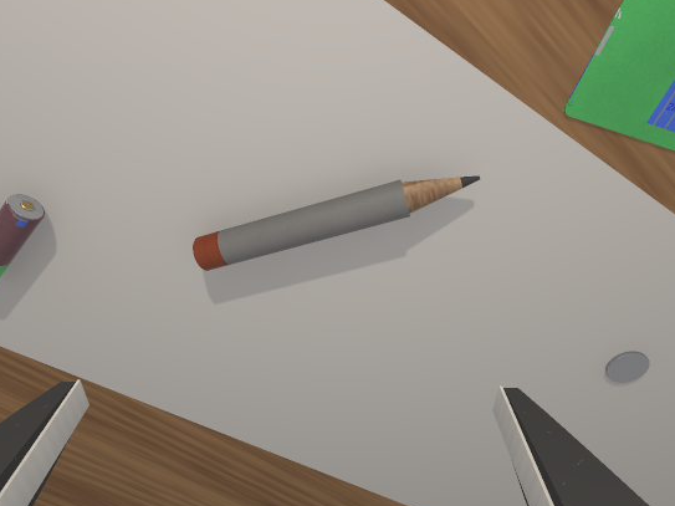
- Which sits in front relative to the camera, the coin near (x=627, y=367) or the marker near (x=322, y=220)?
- the marker
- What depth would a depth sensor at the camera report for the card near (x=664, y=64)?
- 0.161 meters
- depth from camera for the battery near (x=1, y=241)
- 0.184 meters
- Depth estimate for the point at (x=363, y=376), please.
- 0.239 meters
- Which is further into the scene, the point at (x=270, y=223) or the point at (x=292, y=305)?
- the point at (x=292, y=305)
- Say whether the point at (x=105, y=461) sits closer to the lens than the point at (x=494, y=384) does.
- no
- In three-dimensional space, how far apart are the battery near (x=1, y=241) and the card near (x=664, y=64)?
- 0.264 meters
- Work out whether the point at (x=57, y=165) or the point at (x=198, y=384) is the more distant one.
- the point at (x=198, y=384)
